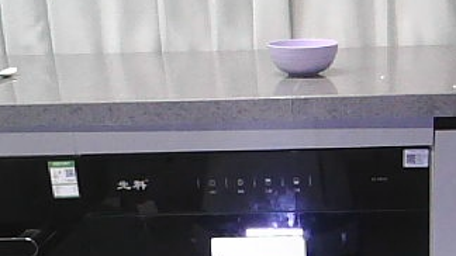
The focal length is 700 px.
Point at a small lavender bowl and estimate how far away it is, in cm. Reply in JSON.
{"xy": [303, 58], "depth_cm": 123.9}
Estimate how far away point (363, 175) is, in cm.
115.1
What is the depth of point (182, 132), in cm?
113.9
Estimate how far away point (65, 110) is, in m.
1.123
